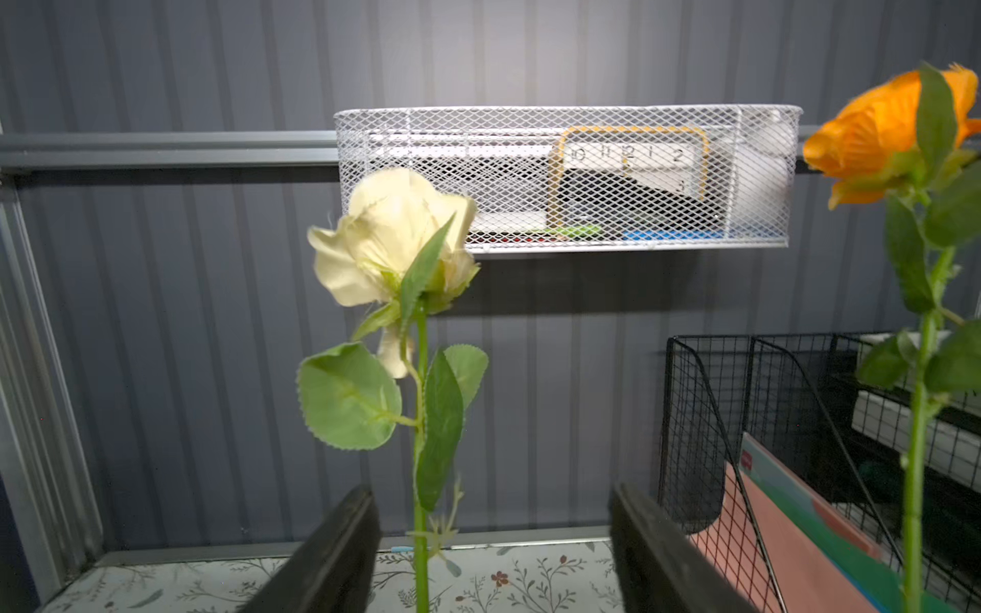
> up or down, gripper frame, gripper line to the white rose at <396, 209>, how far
up by 52mm
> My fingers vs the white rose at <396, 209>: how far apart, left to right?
left by 45mm
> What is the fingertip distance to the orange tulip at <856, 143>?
300mm
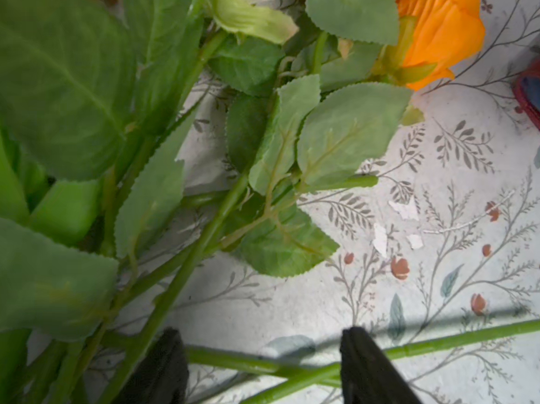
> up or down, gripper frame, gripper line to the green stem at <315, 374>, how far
down by 62mm
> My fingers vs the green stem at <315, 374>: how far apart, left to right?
right by 26mm
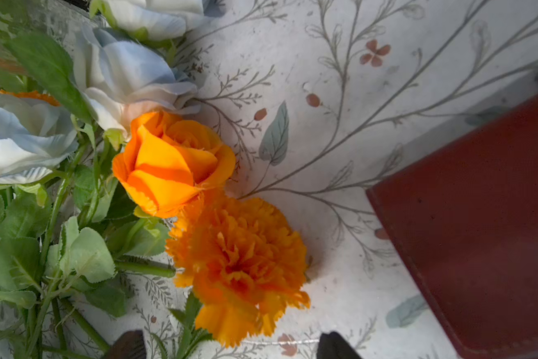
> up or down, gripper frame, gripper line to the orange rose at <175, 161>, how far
up by 38mm
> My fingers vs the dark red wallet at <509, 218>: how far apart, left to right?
right by 92mm
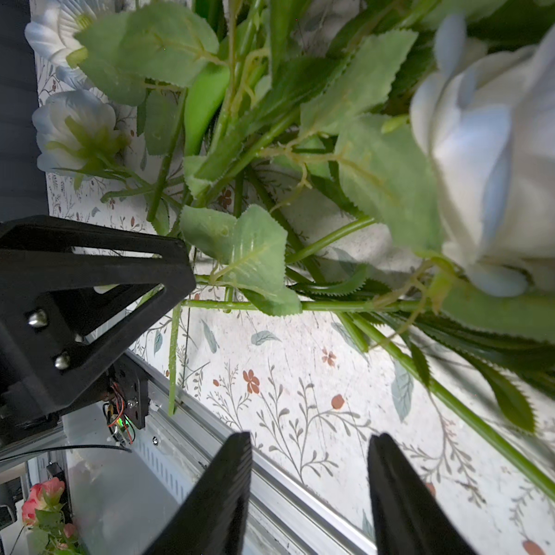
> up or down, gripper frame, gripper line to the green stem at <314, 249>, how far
up by 31mm
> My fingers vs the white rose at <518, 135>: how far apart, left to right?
right by 45mm
